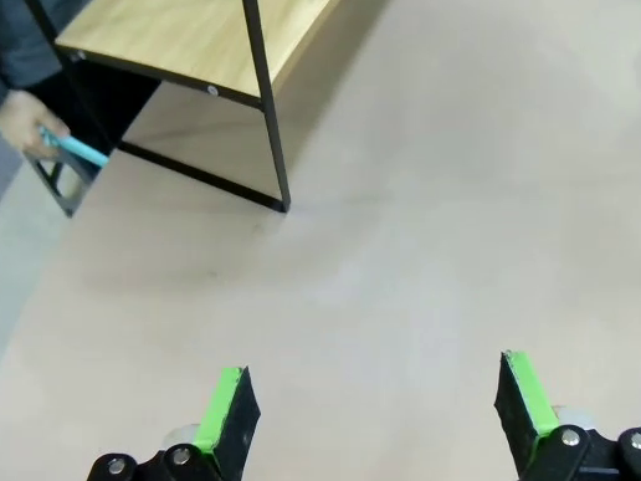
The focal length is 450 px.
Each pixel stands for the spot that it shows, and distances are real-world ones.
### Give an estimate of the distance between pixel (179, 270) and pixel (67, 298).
0.120 m

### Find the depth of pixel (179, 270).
0.392 m

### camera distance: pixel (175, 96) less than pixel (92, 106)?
no

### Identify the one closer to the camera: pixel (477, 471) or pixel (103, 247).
pixel (477, 471)

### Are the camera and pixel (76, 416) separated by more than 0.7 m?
no

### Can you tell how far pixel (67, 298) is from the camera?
0.384 m

